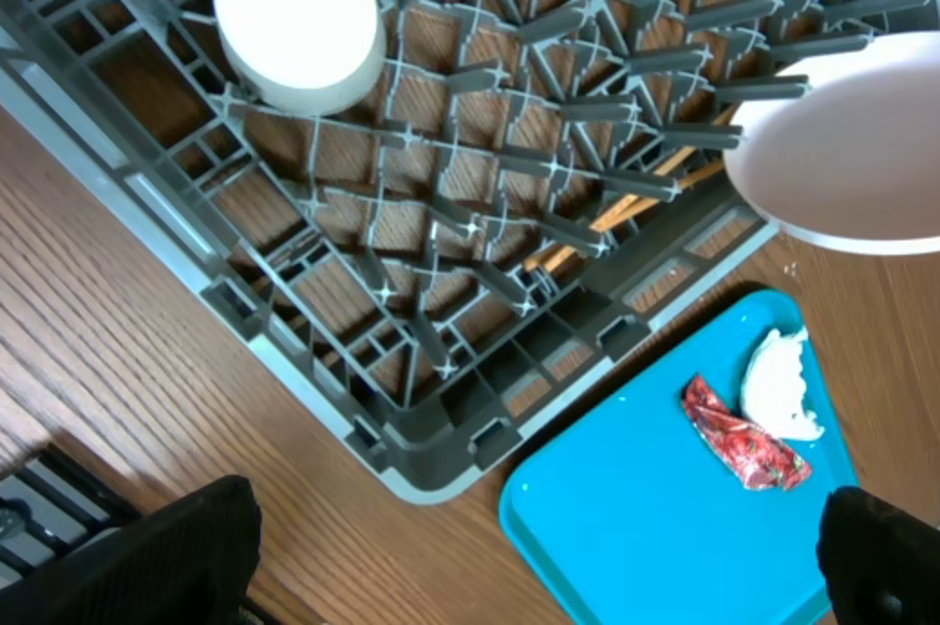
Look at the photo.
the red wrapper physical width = 41 mm
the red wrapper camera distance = 506 mm
